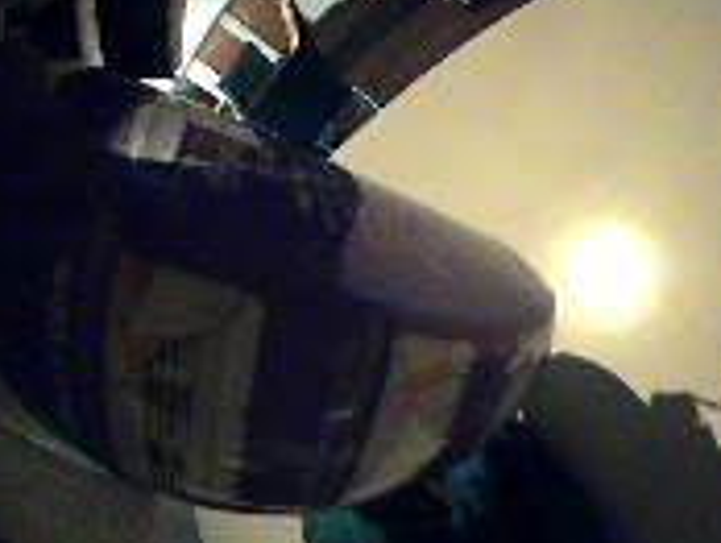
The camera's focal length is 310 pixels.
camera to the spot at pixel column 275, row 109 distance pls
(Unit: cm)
approx. 148 centimetres
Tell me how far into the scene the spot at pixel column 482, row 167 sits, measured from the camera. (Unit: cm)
approx. 32 centimetres
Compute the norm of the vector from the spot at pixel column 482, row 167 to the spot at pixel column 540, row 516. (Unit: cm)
approx. 34 centimetres
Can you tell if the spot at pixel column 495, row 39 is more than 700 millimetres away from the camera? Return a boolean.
false
